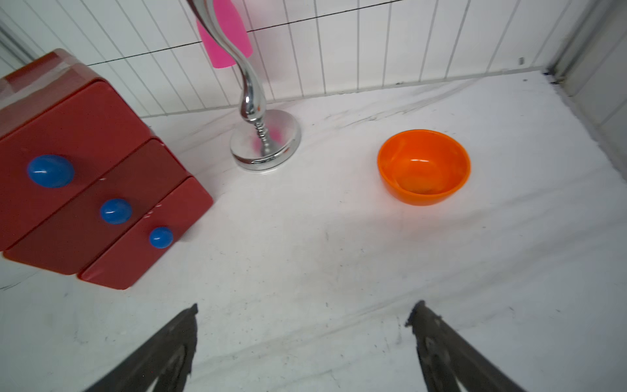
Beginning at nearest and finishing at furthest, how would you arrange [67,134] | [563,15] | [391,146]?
1. [67,134]
2. [391,146]
3. [563,15]

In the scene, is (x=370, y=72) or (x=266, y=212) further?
(x=370, y=72)

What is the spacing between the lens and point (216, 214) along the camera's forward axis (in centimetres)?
39.1

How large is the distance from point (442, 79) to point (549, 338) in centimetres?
44.2

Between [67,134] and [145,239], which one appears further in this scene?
[145,239]

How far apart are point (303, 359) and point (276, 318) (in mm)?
54

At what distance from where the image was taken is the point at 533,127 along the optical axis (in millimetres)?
362

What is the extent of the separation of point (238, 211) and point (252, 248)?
7.6cm

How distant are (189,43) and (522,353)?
706 mm

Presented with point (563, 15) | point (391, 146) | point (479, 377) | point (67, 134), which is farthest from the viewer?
point (563, 15)

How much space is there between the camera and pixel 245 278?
12.55 inches

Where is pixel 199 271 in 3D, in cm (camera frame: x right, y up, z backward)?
(-16.4, -10.9, -33.9)

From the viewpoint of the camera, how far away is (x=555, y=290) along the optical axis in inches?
9.34

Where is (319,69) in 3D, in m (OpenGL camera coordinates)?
(0.031, 0.259, -0.482)

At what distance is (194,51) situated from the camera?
1.618ft

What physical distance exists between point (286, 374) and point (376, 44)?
20.86 inches

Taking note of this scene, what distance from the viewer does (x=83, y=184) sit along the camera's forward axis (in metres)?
0.25

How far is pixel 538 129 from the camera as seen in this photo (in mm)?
359

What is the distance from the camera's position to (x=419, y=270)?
278mm

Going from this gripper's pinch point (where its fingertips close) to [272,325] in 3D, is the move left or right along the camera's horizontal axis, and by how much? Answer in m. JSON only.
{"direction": "left", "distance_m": 0.042}

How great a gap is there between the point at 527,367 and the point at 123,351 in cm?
47.1

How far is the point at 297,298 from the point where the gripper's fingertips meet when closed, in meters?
0.21

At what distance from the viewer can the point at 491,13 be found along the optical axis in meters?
0.38

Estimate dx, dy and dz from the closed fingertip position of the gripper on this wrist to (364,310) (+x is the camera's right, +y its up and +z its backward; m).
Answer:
(0.071, -0.080, -0.172)

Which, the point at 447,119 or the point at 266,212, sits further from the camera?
the point at 447,119

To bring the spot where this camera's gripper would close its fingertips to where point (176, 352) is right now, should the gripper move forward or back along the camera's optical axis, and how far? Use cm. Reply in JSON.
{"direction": "back", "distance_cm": 2.0}

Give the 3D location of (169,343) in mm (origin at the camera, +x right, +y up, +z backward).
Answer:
(-45, -46, -73)
